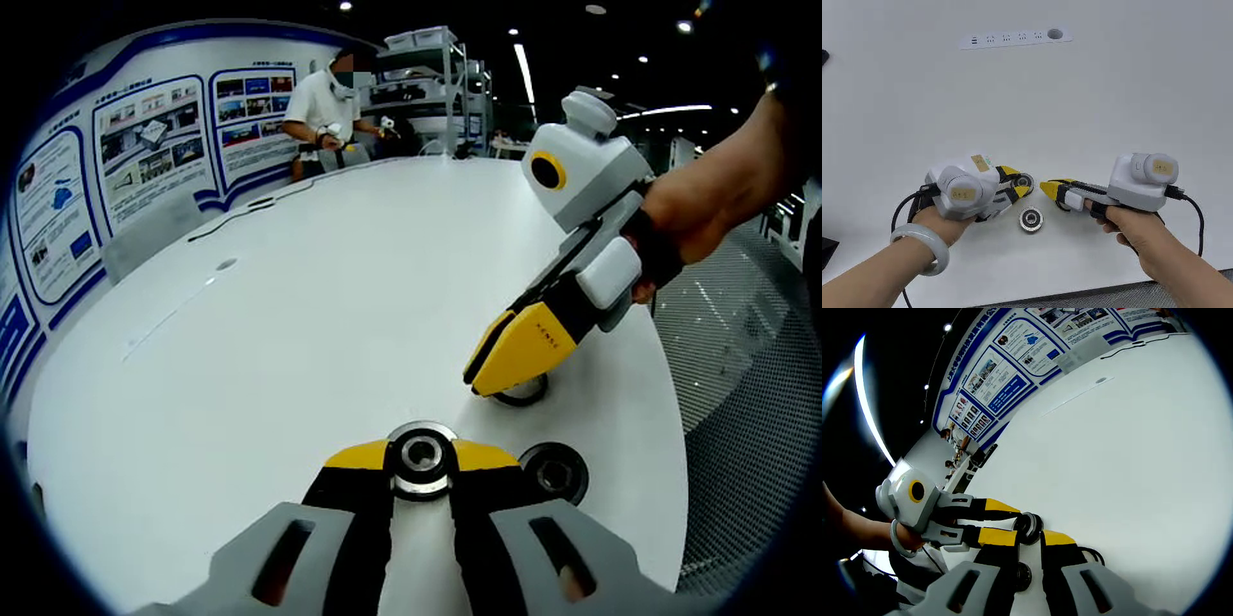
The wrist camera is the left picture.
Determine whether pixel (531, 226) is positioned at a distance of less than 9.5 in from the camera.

No.

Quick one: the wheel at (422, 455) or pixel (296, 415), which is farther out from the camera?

pixel (296, 415)

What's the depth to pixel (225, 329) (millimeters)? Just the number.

241

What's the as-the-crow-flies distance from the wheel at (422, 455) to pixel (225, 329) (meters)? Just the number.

0.246

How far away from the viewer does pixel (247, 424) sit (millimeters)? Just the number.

154

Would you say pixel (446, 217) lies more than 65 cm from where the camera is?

No.

